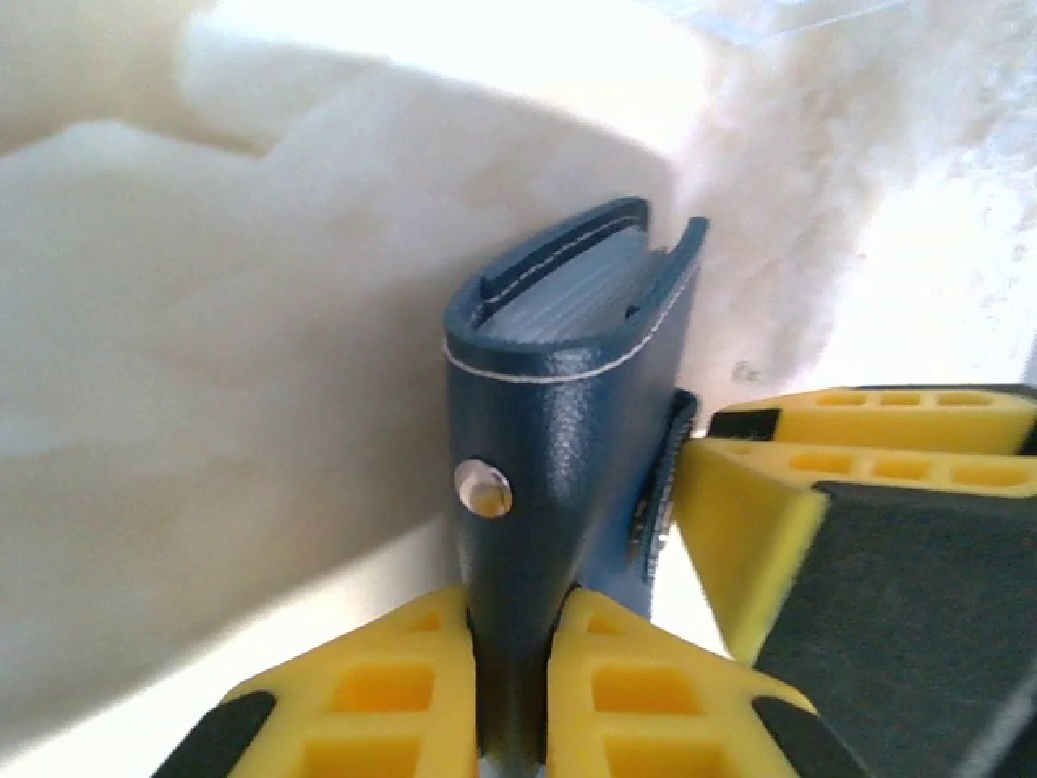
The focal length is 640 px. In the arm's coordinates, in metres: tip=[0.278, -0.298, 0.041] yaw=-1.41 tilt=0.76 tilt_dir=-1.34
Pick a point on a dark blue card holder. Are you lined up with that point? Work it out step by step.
Dark blue card holder: at (559, 440)
Going straight down, the gripper lands at: (413, 549)
Error right in the image: about -0.006 m (measured in the arm's xy plane; from this camera angle, the point appears right of the landing spot)
Error up in the image: about 0.038 m
Image right, in the arm's axes = (cos(yaw), sin(yaw)) = (cos(-1.41), sin(-1.41)) = (0.160, -0.987)
Image up, in the arm's axes = (-sin(yaw), cos(yaw)) = (0.987, 0.160)
Move = error right * image right + error up * image up = -0.006 * (0.160, -0.987) + 0.038 * (0.987, 0.160) = (0.037, 0.012) m
Target = tip + move = (0.278, -0.298) + (0.037, 0.012) = (0.315, -0.286) m
Distance to move = sqrt(0.037^2 + 0.012^2) = 0.039 m
Lined up (within 0.02 m)? 0.039 >= 0.02, so no
